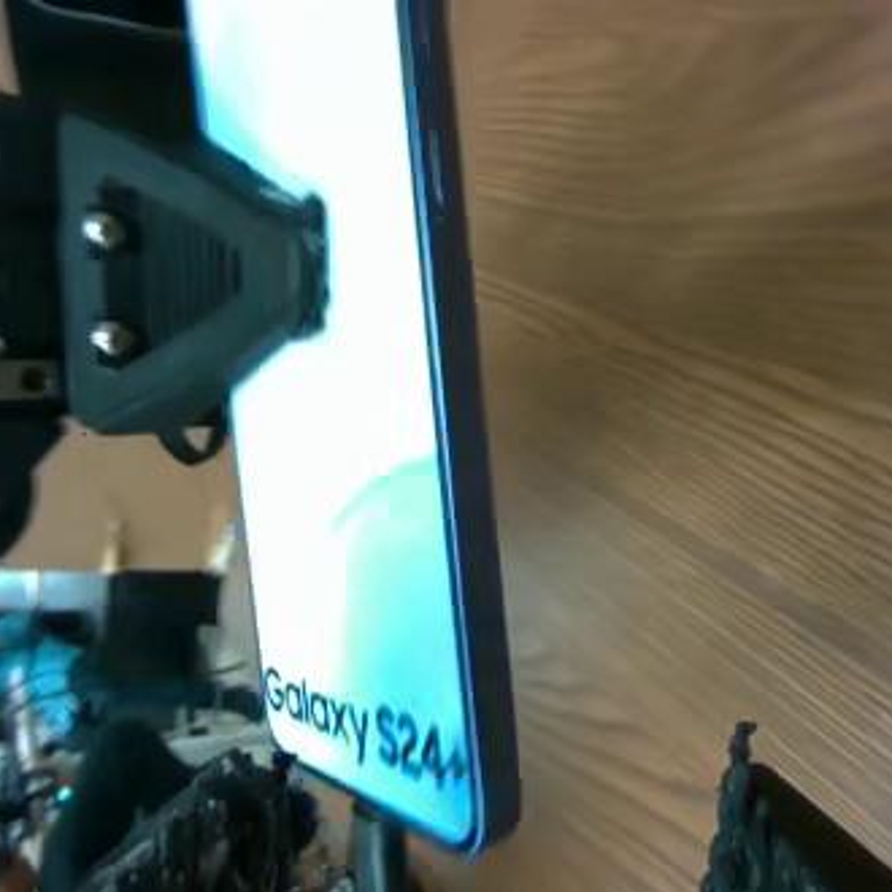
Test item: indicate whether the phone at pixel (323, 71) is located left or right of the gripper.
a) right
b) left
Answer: b
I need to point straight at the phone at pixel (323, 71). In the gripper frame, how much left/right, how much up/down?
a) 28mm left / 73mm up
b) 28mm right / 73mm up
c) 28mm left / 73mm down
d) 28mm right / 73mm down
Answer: a
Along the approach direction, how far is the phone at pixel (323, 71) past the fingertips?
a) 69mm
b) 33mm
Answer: a
